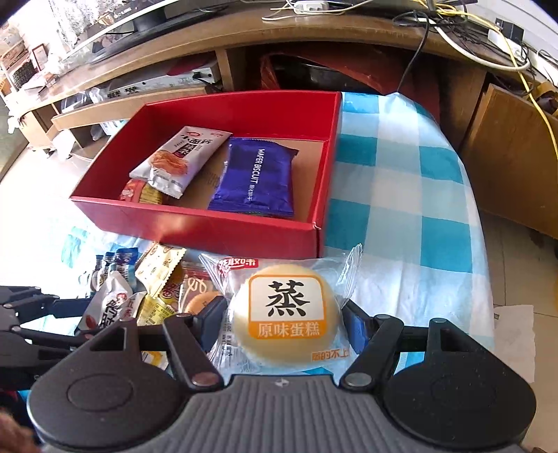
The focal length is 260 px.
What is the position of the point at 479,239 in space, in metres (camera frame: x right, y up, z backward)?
(0.198, 0.003, -0.205)

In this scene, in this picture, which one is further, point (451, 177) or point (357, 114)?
point (357, 114)

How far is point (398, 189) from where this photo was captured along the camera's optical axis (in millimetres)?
252

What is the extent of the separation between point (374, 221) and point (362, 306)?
0.084 metres

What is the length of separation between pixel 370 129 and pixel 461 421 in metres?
0.338

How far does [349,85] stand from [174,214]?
0.371 metres

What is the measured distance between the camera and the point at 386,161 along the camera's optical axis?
0.895 ft

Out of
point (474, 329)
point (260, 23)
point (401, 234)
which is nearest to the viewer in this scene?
point (474, 329)

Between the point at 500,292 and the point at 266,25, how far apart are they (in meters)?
0.656

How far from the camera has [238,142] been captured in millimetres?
270

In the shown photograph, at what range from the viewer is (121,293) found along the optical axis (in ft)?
0.680

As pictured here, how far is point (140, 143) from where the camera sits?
0.314 m

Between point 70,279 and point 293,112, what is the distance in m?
0.349

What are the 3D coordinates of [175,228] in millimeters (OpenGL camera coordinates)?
(-92, 12, -213)

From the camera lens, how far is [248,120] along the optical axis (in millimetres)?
305

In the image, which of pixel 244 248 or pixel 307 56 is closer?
pixel 244 248

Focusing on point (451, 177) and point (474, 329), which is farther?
point (451, 177)

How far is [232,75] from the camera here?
358 millimetres

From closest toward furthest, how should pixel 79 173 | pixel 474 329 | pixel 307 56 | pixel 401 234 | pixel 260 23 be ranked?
pixel 474 329 → pixel 401 234 → pixel 260 23 → pixel 307 56 → pixel 79 173

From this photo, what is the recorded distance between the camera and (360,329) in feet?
0.317

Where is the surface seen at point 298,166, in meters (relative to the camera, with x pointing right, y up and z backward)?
(0.019, 0.086, -0.285)

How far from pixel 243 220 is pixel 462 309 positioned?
0.641ft

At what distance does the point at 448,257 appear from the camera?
0.673 ft
